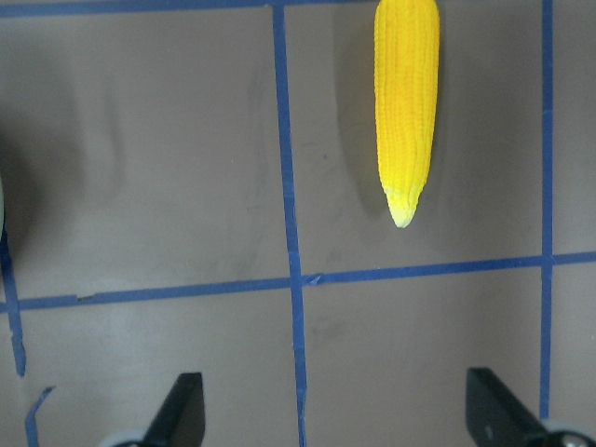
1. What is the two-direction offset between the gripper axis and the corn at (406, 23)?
6.6 centimetres right; 19.1 centimetres up
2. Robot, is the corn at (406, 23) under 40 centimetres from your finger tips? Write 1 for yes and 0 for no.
1
